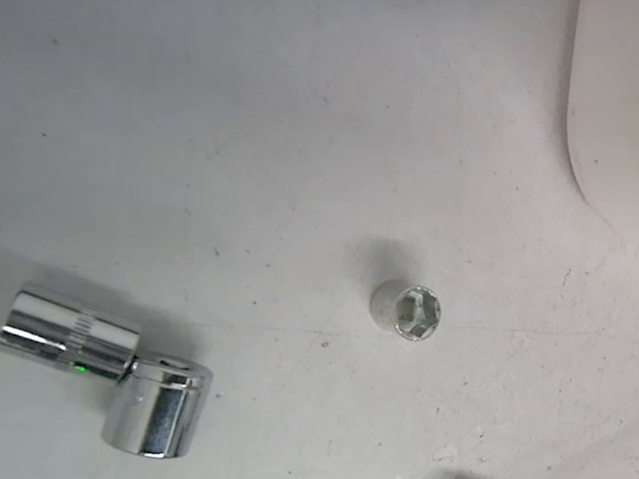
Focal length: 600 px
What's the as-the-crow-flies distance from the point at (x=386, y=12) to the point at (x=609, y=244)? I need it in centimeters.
11.6 centimetres.

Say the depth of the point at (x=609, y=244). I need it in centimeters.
22.0 centimetres.

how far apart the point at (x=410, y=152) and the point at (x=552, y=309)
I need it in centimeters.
7.9 centimetres.

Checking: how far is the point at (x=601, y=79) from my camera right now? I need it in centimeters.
17.8 centimetres.

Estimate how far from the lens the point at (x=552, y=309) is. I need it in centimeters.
21.5 centimetres.

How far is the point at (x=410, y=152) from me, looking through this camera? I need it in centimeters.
19.4 centimetres.

